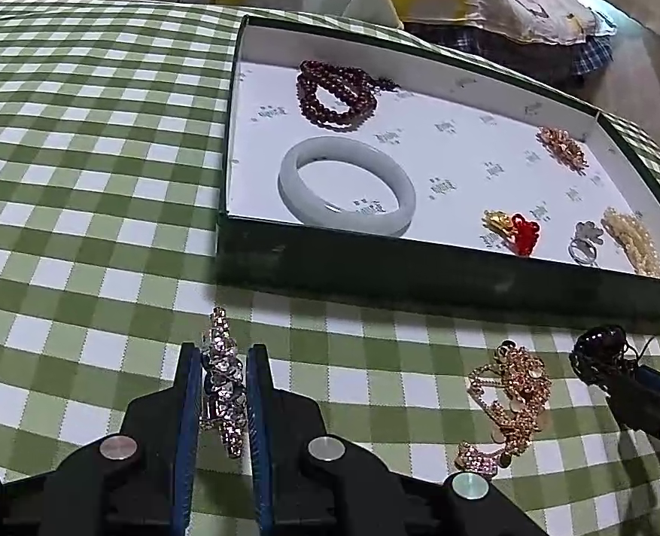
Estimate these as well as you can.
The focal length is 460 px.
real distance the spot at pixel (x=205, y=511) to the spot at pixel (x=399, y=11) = 0.560 m
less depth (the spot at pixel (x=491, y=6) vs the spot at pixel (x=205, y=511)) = the spot at pixel (x=205, y=511)
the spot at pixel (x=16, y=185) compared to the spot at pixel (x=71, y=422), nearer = the spot at pixel (x=71, y=422)
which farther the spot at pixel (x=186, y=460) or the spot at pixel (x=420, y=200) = the spot at pixel (x=420, y=200)
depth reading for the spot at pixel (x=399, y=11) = 0.507 m
